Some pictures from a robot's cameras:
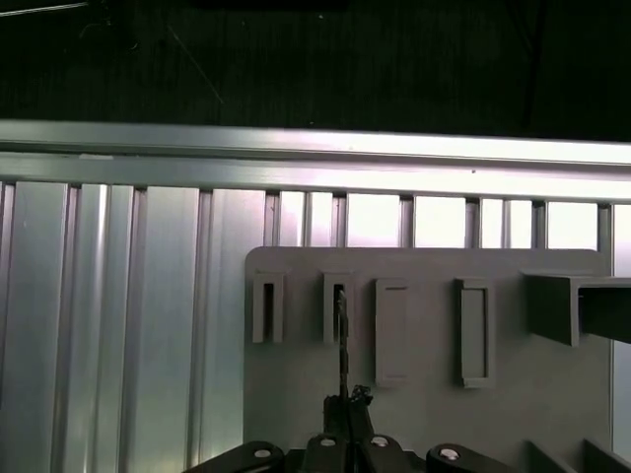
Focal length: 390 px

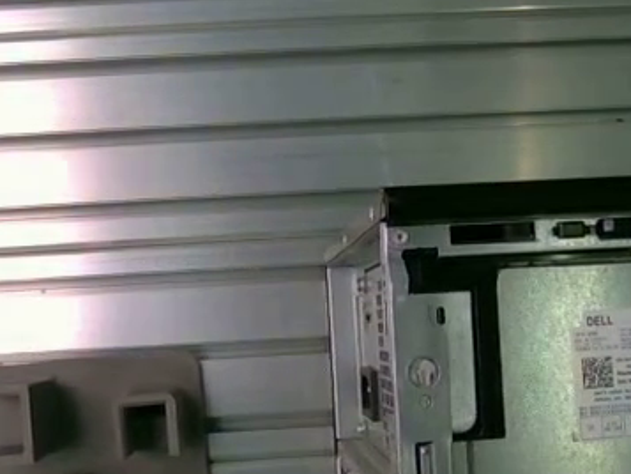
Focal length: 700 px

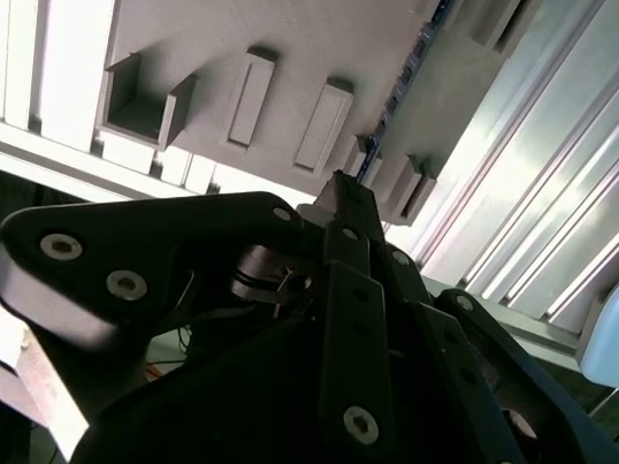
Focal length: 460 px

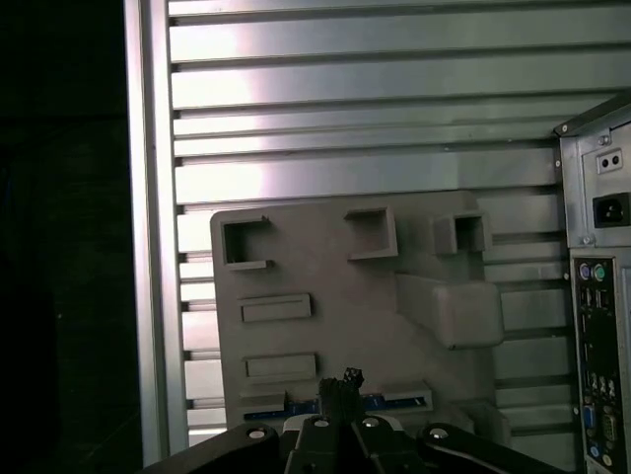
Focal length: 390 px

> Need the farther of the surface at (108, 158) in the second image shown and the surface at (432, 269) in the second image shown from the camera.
the surface at (108, 158) in the second image shown
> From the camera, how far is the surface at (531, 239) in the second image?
22 centimeters
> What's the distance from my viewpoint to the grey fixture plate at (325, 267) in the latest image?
31 centimeters
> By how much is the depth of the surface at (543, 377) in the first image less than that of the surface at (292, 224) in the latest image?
9 centimeters
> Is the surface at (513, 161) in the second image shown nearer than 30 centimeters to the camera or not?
no
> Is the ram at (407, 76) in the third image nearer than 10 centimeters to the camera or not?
no
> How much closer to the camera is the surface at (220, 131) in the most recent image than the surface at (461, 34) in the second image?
9 centimeters
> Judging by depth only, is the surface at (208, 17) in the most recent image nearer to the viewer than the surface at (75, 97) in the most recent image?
yes
